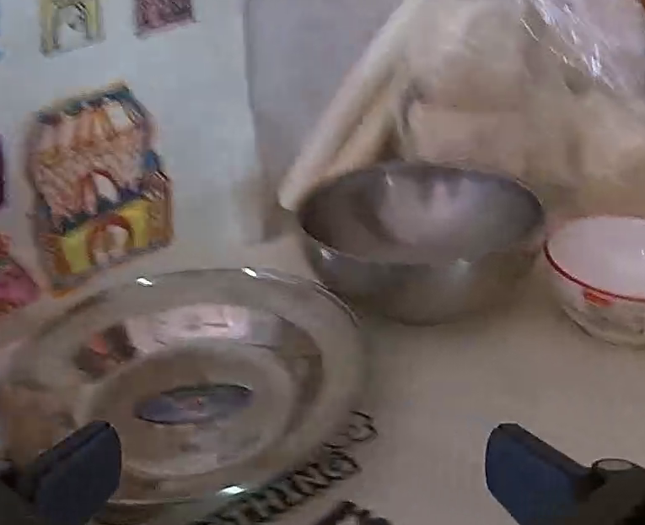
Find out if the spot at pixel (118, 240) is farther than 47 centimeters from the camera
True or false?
False.
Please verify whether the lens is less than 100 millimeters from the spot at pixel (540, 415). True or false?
False.
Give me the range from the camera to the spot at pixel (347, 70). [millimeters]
387 millimeters from the camera.
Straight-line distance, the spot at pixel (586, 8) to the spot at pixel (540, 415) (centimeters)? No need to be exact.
23 centimeters
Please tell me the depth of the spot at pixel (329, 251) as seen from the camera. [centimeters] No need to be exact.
Roughly 27 centimeters from the viewpoint.
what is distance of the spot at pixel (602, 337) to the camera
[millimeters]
Around 271 millimeters.
